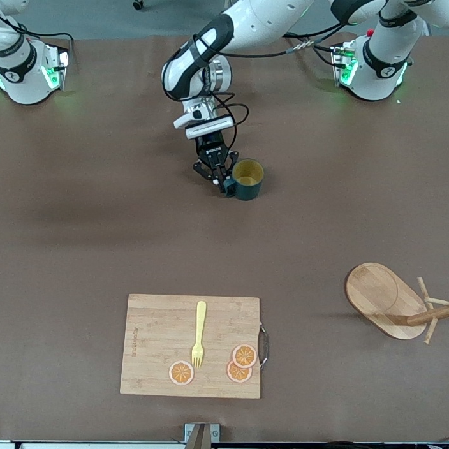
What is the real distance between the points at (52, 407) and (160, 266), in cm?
41.8
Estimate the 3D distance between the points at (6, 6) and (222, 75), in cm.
52.0
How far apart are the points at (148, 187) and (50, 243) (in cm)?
30.4
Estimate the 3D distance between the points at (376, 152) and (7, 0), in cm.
102.4
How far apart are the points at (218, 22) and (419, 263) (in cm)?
77.8
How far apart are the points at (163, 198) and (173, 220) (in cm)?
7.4
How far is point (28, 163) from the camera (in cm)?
122.1
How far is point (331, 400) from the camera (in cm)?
97.9
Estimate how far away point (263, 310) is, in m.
1.057
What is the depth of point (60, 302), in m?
1.078
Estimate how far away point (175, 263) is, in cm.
110.6
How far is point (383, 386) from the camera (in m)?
0.987
